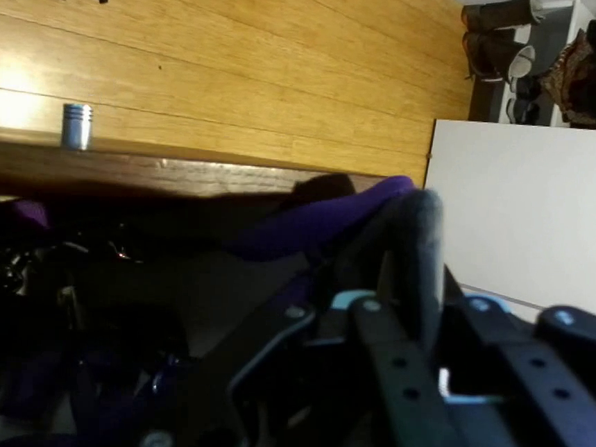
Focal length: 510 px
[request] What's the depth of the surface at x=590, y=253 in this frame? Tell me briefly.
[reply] About 1.91 meters from the camera.
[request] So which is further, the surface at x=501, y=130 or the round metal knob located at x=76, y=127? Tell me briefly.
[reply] The surface at x=501, y=130 is farther.
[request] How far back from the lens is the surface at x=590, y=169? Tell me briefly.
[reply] It's about 1.93 meters away.
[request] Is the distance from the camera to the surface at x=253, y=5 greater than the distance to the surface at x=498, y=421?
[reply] Yes.
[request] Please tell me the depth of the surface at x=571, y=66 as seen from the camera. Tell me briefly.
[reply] I'd estimate 2.23 meters.
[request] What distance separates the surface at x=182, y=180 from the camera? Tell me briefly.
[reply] 0.21 meters, roughly.
